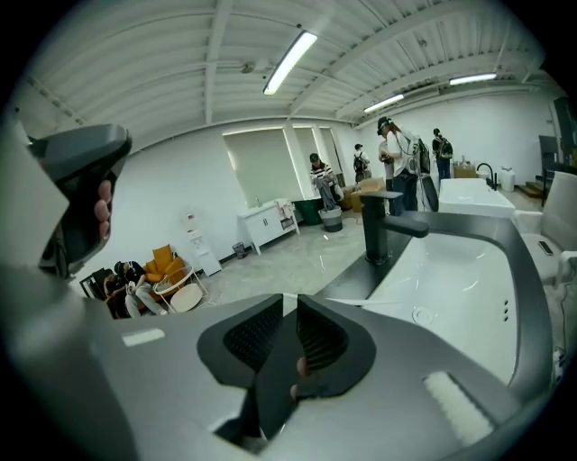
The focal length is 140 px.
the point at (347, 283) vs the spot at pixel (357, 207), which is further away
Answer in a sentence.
I think the spot at pixel (357, 207).
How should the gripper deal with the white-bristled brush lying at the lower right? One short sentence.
Close the jaws gently across its narrow sides and lift it straight up.
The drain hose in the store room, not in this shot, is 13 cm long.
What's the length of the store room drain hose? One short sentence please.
The drain hose is 13 cm long.
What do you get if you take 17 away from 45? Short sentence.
Taking 17 away from 45 leaves 28.
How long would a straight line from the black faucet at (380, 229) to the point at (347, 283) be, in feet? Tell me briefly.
Just about 0.5ft.
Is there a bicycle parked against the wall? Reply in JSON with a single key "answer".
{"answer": "no"}
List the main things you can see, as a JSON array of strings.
["sink", "faucet", "gripper jaws", "people", "white cabinet", "orange chair", "ceiling lights", "windows", "white chair"]
